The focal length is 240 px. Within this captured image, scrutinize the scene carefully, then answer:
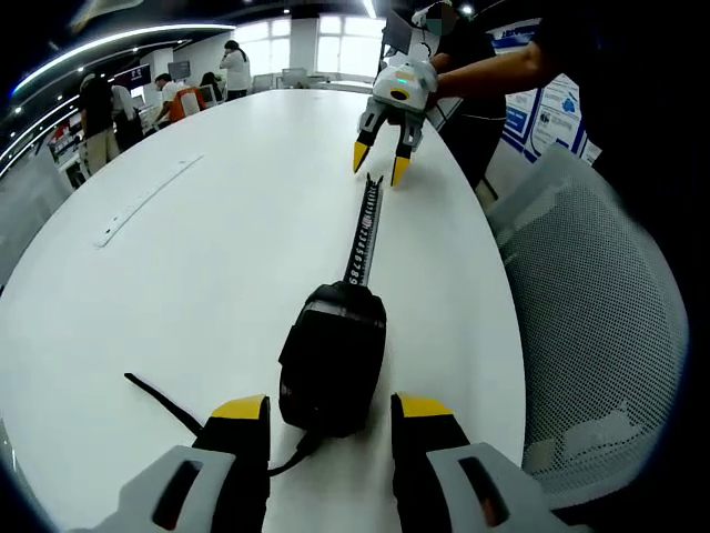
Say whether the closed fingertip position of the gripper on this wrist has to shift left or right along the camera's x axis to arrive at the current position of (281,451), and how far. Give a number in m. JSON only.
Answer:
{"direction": "left", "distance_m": 0.048}

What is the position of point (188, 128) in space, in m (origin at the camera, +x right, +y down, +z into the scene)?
(-0.596, -0.581, 0.602)

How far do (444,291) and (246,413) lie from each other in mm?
208

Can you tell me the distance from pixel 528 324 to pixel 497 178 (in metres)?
2.455

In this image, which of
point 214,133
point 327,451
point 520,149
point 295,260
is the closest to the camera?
point 327,451

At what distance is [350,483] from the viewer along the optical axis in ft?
0.388

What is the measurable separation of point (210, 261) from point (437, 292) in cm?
24.1

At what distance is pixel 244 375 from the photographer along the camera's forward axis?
0.160 m

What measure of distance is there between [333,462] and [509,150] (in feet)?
8.685

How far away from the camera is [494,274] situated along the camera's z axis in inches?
9.78

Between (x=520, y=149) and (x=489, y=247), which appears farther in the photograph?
(x=520, y=149)

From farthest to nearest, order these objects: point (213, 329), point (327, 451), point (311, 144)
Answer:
1. point (311, 144)
2. point (213, 329)
3. point (327, 451)

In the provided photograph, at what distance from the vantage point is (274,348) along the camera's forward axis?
17.7 cm

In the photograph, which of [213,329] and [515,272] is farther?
[515,272]

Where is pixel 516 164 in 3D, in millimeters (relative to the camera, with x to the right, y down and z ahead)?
(1639, -1108, 1590)

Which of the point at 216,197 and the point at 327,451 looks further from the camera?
the point at 216,197

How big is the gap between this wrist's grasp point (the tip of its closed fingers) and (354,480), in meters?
0.080

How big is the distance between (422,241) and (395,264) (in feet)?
0.187

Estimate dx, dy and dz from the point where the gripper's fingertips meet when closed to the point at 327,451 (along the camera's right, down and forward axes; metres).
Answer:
(-0.015, 0.061, 0.018)

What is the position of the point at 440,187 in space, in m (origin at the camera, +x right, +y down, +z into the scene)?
(0.170, -0.166, 0.368)

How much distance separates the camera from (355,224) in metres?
0.275

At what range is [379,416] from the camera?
0.151 meters

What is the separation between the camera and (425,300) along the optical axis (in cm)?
21.7

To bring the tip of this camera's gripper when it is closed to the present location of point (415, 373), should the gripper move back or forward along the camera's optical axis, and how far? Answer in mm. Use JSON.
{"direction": "forward", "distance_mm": 58}

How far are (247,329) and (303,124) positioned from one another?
59.2 centimetres

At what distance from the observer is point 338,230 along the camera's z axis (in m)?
0.267

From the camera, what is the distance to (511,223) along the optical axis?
314 mm
